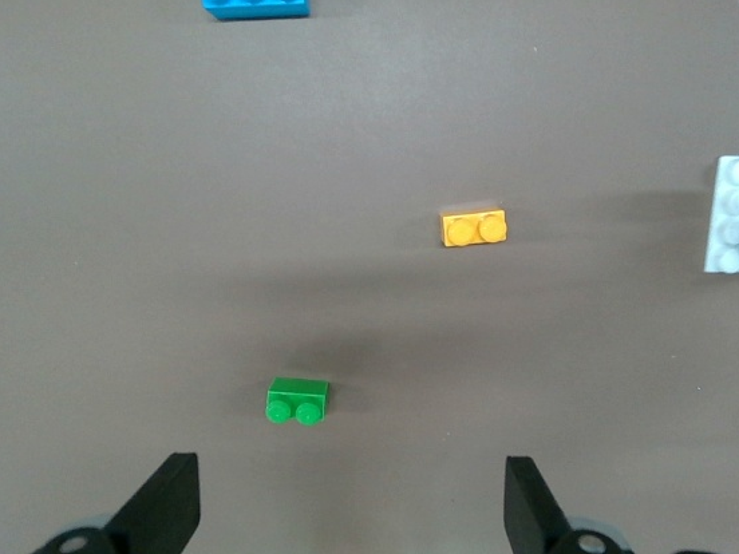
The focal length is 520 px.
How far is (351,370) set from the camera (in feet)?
1.972

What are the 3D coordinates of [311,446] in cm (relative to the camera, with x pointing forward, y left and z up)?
(62.6, 6.9, -20.3)

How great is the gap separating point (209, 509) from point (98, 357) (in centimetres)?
22.9

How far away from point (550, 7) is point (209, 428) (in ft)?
1.949

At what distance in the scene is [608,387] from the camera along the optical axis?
0.600 meters

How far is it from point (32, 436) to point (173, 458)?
21.94 inches

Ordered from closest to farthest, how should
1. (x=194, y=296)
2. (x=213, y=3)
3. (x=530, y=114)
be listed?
(x=213, y=3)
(x=530, y=114)
(x=194, y=296)

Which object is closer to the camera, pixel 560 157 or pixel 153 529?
pixel 153 529

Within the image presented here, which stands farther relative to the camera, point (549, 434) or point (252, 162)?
point (549, 434)

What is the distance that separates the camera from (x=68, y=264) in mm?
577

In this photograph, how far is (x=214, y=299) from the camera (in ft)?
1.917

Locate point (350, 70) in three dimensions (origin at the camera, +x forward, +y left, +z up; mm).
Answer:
(524, 19, 210)

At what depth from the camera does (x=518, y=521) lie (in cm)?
13.2

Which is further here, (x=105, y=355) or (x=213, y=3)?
(x=105, y=355)

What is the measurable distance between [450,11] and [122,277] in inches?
17.62

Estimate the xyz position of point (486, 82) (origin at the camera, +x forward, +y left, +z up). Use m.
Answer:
(0.524, -0.120, 0.200)

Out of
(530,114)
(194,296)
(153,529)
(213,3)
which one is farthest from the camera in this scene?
(194,296)

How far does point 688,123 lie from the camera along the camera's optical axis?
52.9 centimetres

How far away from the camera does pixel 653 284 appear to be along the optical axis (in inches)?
22.45

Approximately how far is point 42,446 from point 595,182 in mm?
707

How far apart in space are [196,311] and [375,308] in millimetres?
201

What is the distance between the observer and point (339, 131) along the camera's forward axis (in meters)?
0.538

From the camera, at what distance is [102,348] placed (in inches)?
23.64
